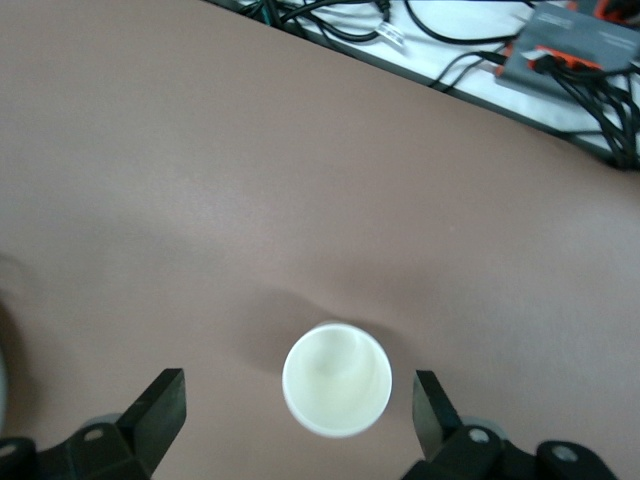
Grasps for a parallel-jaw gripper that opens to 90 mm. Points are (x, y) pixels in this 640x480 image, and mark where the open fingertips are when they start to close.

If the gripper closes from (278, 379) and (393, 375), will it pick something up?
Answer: Yes

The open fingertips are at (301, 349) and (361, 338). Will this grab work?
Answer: No

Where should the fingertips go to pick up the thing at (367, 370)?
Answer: [[279, 369], [391, 358]]

